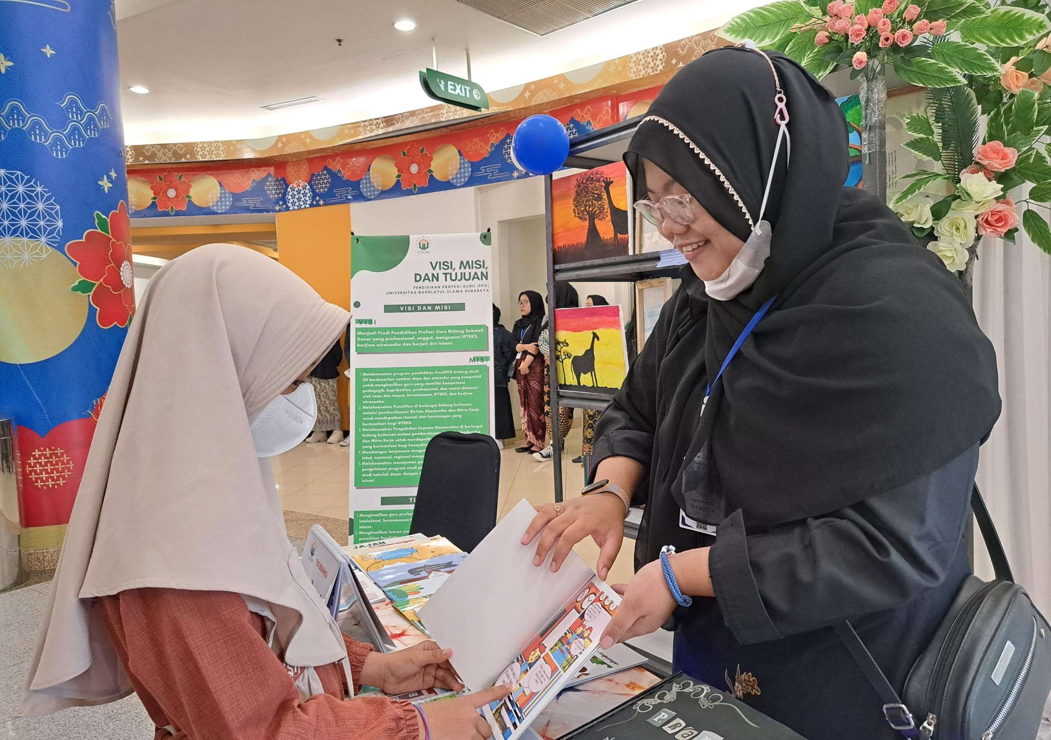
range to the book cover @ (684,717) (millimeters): 848
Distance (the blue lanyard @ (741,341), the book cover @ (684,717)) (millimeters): 437
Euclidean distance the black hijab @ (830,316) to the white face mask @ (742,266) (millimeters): 129
